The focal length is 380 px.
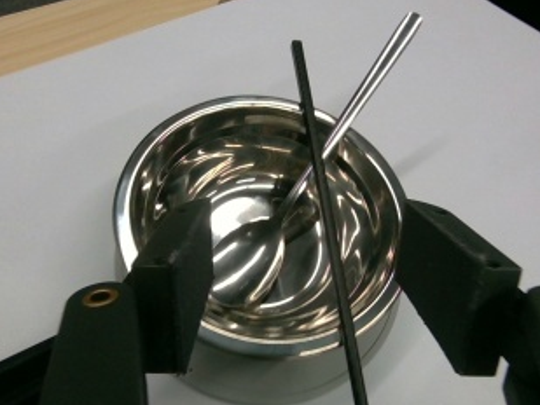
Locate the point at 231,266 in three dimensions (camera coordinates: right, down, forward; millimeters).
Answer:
(-19, 31, 187)

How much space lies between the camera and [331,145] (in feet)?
0.668

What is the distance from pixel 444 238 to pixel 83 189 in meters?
0.201

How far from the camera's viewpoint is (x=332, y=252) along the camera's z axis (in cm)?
16.1

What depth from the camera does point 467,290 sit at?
0.243 ft

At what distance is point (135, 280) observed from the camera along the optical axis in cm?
7.2

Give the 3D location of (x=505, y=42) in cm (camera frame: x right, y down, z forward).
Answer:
(24.3, -16.5, 38.5)

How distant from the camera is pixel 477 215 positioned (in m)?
0.257

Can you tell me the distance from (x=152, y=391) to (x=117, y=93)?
193 millimetres

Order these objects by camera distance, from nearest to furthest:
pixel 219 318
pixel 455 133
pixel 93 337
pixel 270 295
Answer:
pixel 93 337 < pixel 219 318 < pixel 270 295 < pixel 455 133

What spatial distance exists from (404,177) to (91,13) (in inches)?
11.79

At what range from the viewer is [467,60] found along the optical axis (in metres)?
0.355

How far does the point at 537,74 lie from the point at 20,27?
468 mm

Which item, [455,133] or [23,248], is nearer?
[23,248]

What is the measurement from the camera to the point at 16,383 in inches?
2.50

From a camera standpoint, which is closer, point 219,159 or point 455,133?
point 219,159

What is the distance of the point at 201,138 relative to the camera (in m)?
0.202

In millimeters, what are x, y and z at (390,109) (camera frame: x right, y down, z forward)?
(96, -74, 300)

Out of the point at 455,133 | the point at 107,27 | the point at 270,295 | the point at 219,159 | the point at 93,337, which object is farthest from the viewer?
the point at 107,27

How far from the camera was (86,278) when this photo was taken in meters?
0.193

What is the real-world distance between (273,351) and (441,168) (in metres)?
0.199

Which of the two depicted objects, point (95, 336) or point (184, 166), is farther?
point (184, 166)

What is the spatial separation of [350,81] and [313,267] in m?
0.176
